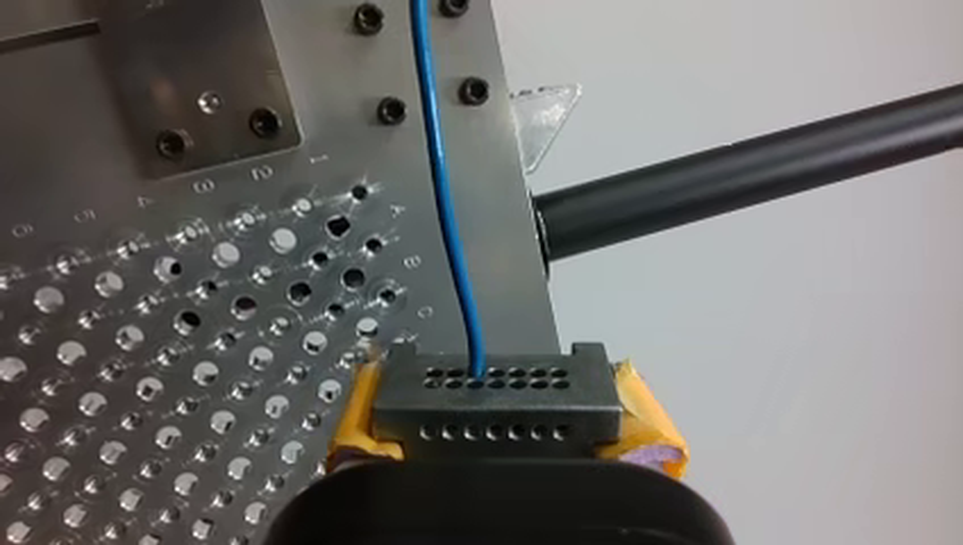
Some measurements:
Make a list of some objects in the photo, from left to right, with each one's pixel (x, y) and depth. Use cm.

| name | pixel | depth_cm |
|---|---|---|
| black screw | [171, 144] | 22.5 |
| small metal plate | [198, 82] | 22.4 |
| black screw | [264, 121] | 22.9 |
| black screw | [391, 110] | 24.1 |
| black screw | [473, 91] | 24.4 |
| small metal plate | [532, 405] | 10.8 |
| black metal rod | [621, 207] | 29.8 |

